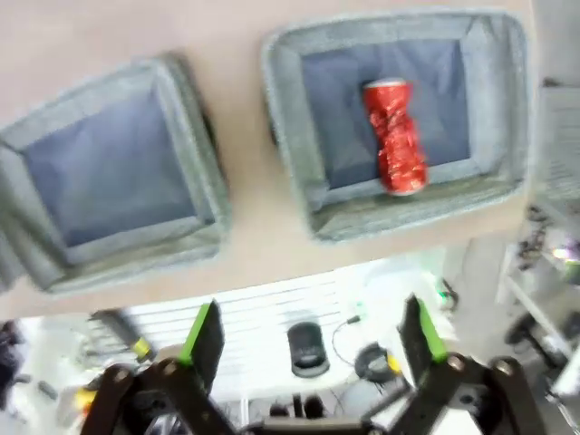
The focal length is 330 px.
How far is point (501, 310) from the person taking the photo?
1.939 meters

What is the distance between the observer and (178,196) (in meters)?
0.376

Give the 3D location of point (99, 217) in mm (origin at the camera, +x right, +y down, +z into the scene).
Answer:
(-253, -9, 375)

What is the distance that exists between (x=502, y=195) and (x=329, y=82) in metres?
0.243

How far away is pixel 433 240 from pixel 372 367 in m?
0.471

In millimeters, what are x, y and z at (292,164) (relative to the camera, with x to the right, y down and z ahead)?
(-2, -54, 295)

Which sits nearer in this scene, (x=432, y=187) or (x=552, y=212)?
(x=432, y=187)

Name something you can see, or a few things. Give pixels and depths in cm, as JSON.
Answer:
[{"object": "red can", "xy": [395, 136], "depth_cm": 32.5}]

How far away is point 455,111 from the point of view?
1.181 ft

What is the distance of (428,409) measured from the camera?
0.077 meters

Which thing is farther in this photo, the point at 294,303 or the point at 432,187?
the point at 294,303

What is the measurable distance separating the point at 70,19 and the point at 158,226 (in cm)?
28.3

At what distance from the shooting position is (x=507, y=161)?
14.08 inches

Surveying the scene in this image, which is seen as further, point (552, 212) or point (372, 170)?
point (552, 212)

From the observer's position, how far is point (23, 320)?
2.024 ft

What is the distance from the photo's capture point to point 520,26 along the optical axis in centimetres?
23.9

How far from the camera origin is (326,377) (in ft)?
2.663

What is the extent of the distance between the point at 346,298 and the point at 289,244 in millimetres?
296
